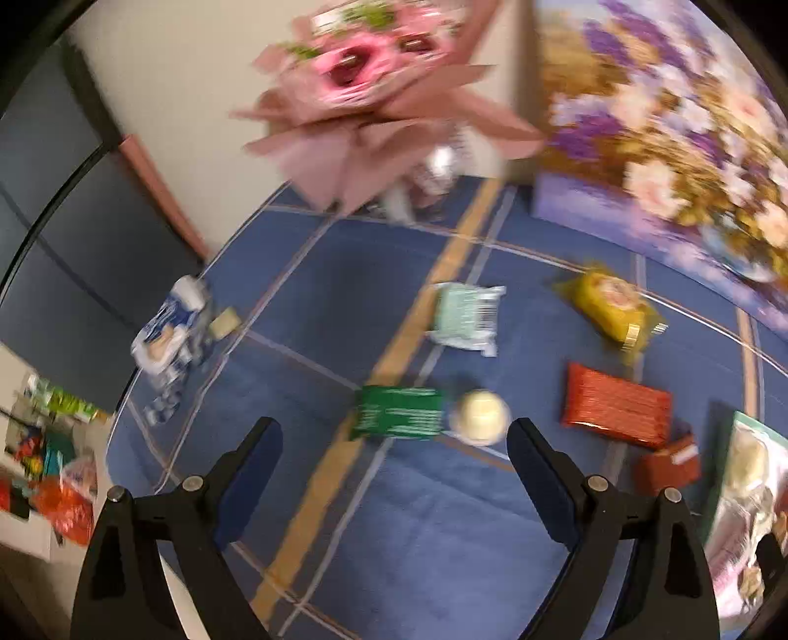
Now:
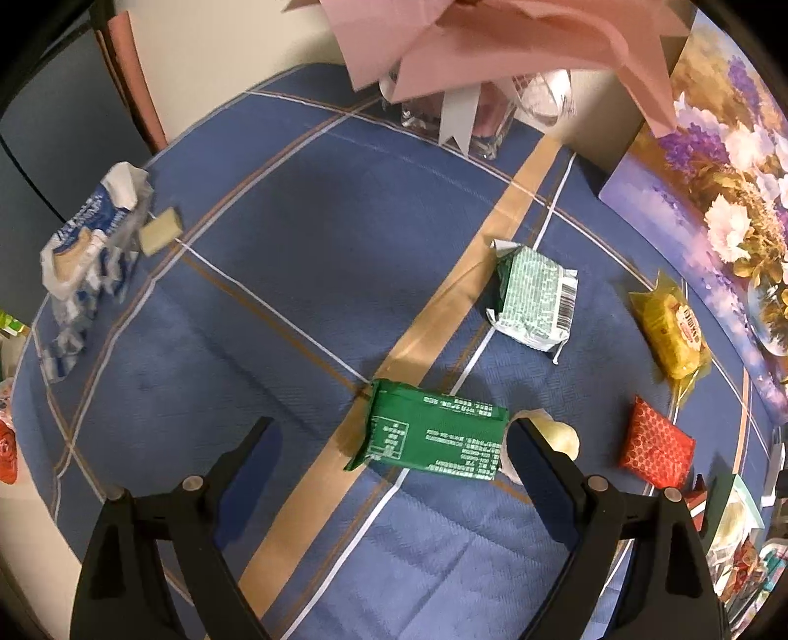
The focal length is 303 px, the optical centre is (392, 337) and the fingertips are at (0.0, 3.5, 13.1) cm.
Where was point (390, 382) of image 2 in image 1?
[368, 384]
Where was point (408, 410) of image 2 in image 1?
[378, 397]
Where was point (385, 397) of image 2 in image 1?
[365, 392]
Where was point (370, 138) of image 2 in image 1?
[350, 233]
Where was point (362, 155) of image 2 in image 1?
[348, 247]
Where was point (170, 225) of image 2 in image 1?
[231, 318]
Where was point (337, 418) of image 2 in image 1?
[344, 414]
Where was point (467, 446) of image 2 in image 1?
[417, 414]
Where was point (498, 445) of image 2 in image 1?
[437, 411]
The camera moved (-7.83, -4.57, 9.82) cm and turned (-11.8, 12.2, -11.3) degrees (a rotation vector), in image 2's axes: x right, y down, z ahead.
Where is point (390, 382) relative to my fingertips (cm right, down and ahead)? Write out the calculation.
Match in image 1: (368, 384)
Lens distortion: small
Corrected for the turn = (368, 384) rotated by (11.8, -12.2, 11.3) degrees = (299, 310)
Disparity in x = 299 - 390 = -91 px
Pixels from centre = 299 - 392 = -93 px
Depth = (focal length * move right - pixels from centre * move ahead) / disparity = (303 * (-7.83) - (-93) * 9.82) / (-91) = (-2372.49 - (-913.26)) / (-91) = -1459.23 / (-91) = 16.0 cm
Right of the camera = (x - centre x) * depth / focal length = (390 - 392) * 16.0 / 303 = -0.1 cm
Down from the camera = (y - centre y) * depth / focal length = (382 - 337) * 16.0 / 303 = 2.4 cm
From the fingertips = (right, down, depth) - fingertips = (-0.1, 2.4, 16.0) - (0.0, 3.5, 13.1) = (-0.1, -1.1, 2.9) cm
Between the fingers? no
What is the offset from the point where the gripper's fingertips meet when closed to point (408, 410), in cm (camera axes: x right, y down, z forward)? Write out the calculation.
Match in image 1: (378, 397)
Lens distortion: small
Corrected for the turn = (378, 397) rotated by (11.8, -12.2, 11.3) degrees = (307, 325)
Disparity in x = 307 - 408 = -101 px
Pixels from centre = 307 - 392 = -85 px
Depth = (focal length * move right - pixels from centre * move ahead) / disparity = (303 * (-7.83) - (-85) * 9.82) / (-101) = (-2372.49 - (-834.7)) / (-101) = -1537.79 / (-101) = 15.2 cm
Right of the camera = (x - centre x) * depth / focal length = (408 - 392) * 15.2 / 303 = 0.8 cm
Down from the camera = (y - centre y) * depth / focal length = (410 - 337) * 15.2 / 303 = 3.7 cm
From the fingertips = (right, down, depth) - fingertips = (0.8, 3.7, 15.2) - (0.0, 3.5, 13.1) = (0.8, 0.2, 2.1) cm
Between the fingers? no
